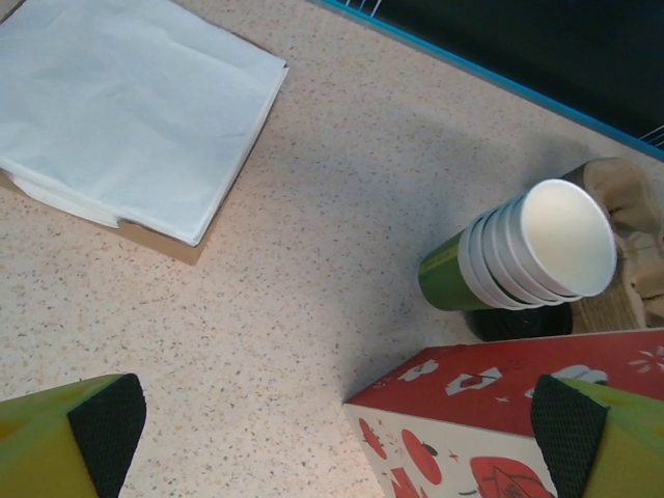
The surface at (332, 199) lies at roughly 431 mm from the camera.
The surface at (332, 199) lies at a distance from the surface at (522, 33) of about 364 mm.
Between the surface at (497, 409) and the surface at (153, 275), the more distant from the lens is the surface at (153, 275).
